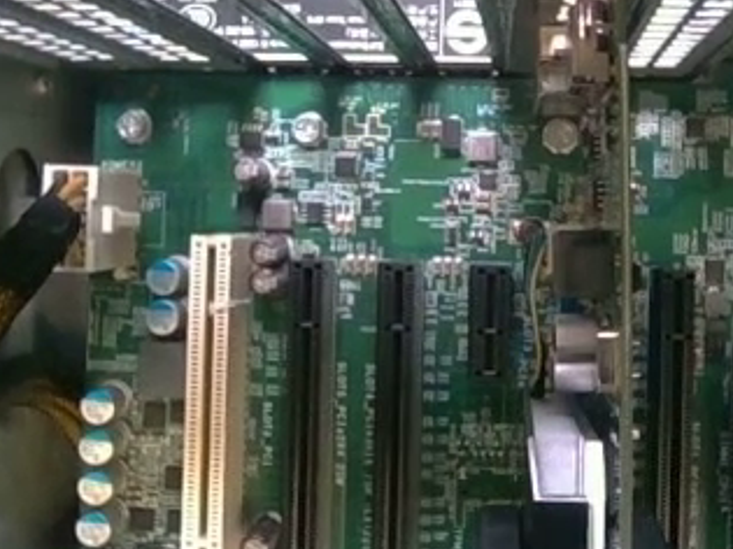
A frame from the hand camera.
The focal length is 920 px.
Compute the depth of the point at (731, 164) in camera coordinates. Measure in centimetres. Depth: 20.0 centimetres.
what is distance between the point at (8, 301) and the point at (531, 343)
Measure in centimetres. Best guess: 10.8 centimetres.
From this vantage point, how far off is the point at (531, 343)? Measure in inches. Its depth is about 8.2 inches.
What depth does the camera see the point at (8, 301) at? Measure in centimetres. The point at (8, 301) sits about 16.3 centimetres away.
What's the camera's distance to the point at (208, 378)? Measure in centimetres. Close to 21.1 centimetres.
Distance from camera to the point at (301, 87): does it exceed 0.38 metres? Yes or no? no
